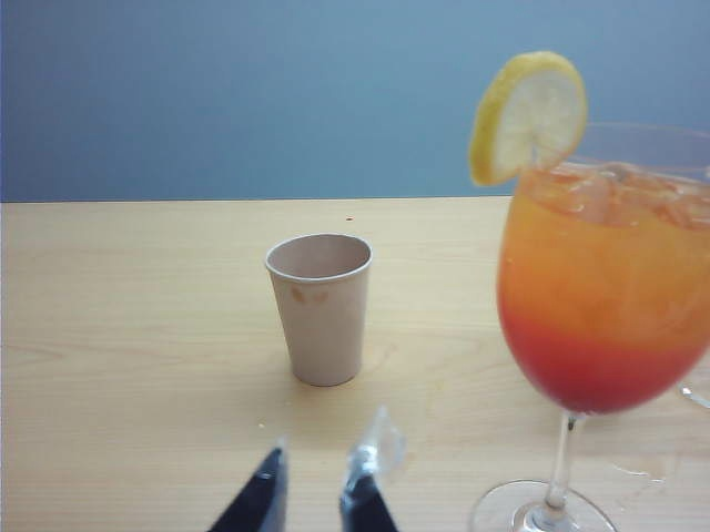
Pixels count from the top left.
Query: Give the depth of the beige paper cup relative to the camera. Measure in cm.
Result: 32
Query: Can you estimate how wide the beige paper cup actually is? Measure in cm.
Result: 6
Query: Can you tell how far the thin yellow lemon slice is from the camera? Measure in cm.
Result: 17
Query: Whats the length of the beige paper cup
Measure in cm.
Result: 11
